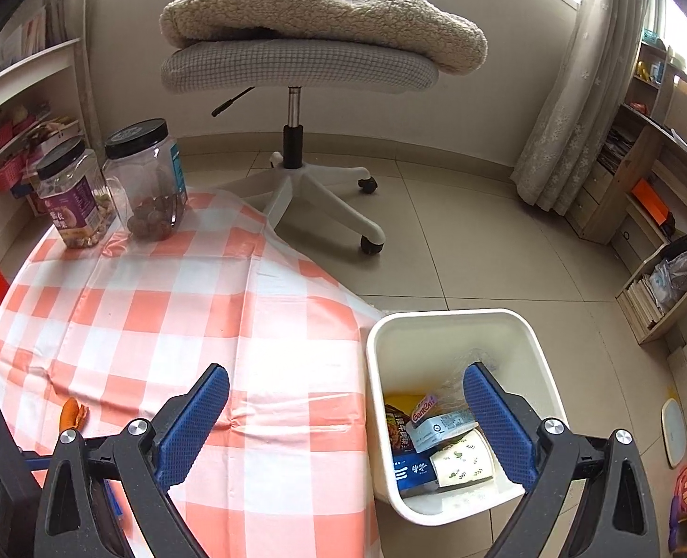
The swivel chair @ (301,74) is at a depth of 331mm.
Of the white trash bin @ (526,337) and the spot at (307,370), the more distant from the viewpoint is the white trash bin @ (526,337).
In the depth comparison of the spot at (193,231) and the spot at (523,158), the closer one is the spot at (193,231).
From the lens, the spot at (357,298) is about 389mm away.
